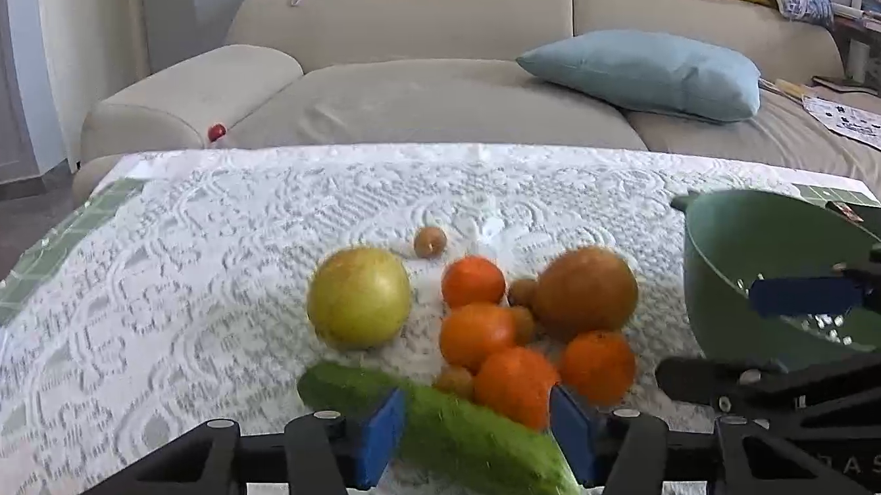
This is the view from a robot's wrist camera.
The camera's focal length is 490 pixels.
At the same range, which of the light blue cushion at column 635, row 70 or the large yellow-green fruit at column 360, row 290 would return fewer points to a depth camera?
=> the large yellow-green fruit
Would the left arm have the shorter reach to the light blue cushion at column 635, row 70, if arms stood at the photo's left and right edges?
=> no
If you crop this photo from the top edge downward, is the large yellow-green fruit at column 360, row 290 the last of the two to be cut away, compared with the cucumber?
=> no
